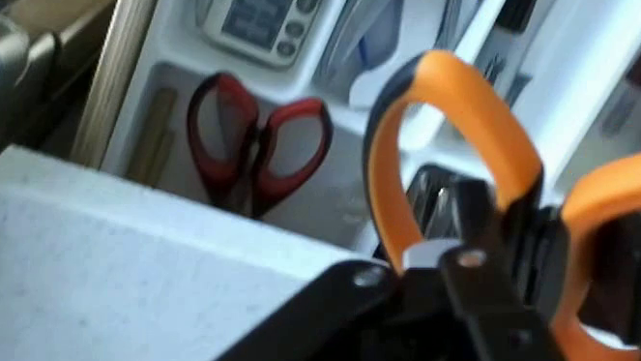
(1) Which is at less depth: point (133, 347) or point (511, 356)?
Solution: Going with point (511, 356).
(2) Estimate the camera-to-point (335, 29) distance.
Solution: Roughly 46 cm.
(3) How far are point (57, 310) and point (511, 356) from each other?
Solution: Around 36 cm.
